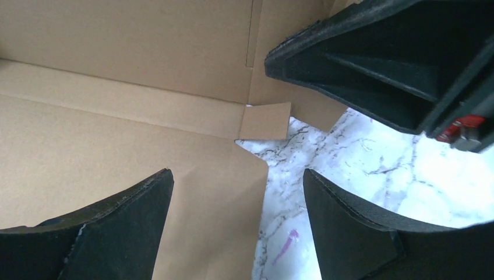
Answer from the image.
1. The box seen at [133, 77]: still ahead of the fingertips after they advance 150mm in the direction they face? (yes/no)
no
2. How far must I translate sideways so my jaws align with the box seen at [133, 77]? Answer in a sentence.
The off-center distance of the box seen at [133, 77] from the gripper centerline is 78mm to the left.
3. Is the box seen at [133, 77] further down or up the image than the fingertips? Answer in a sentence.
In the image, the box seen at [133, 77] appears further up.
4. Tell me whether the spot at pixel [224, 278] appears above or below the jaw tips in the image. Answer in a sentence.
In the image, the spot at pixel [224, 278] is below the jaw tips.
